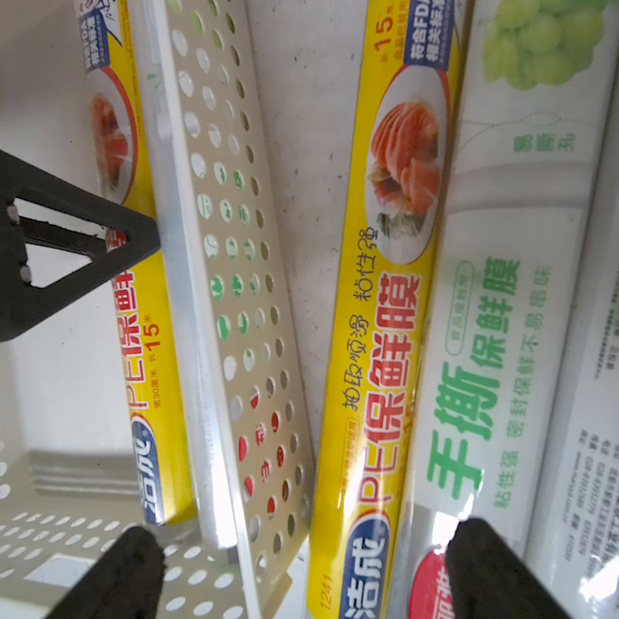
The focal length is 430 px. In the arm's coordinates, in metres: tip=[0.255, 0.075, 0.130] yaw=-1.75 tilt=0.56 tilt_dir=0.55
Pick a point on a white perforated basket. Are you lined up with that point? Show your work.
White perforated basket: pixel (0, 428)
Where the gripper would land: (375, 432)
Gap right in the image ≈ -0.279 m
Gap up in the image ≈ -0.043 m
Image right, in the arm's axes = (cos(yaw), sin(yaw)) = (cos(-1.75), sin(-1.75)) = (-0.178, -0.984)
Image up, in the arm's axes = (-sin(yaw), cos(yaw)) = (0.984, -0.178)
Move = gap right × image right + gap up × image up = -0.279 × (-0.178, -0.984) + (-0.043) × (0.984, -0.178) = (0.007, 0.282) m
Target = tip + move = (0.255, 0.075) + (0.007, 0.282) = (0.262, 0.357) m
Length of the move = √(0.007² + 0.282²) = 0.282 m
Lined up (within 0.02 m)? 0.282 ≥ 0.02, so no
